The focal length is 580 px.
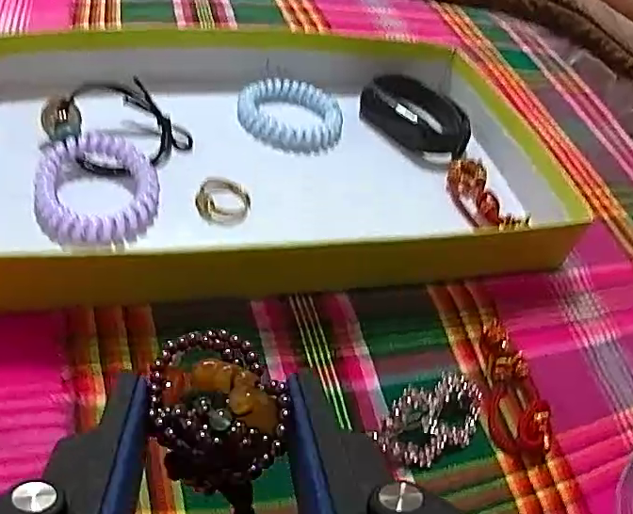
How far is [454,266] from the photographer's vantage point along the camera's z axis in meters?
0.239

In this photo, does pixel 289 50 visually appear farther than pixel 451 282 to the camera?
Yes

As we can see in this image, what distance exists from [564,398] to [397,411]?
8.5 centimetres

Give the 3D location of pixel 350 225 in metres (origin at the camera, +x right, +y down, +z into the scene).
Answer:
(0.015, -0.014, 0.253)

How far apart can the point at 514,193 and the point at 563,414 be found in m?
0.130

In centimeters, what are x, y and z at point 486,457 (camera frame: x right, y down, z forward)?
(6.4, 7.2, 19.7)

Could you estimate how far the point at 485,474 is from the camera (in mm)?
192

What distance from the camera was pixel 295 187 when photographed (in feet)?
0.856

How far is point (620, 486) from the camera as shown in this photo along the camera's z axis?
0.201m

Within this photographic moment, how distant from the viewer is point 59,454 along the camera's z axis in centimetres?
8.6

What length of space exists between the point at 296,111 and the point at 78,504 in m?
0.255

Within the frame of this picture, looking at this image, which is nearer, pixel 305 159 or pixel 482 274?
pixel 482 274

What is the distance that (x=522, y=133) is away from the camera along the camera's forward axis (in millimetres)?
296

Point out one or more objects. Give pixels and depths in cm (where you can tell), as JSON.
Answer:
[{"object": "sparkly bracelet", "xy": [430, 419]}, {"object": "dark red bead bracelet", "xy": [214, 419]}, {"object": "shallow yellow-walled box", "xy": [261, 273], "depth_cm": 20.3}, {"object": "red knot charm", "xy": [515, 400], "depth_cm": 21.6}]

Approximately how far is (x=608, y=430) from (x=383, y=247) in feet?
0.420

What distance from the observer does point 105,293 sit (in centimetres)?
18.7

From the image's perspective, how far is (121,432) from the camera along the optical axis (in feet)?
0.307

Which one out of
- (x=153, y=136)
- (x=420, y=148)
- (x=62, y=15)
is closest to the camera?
(x=153, y=136)
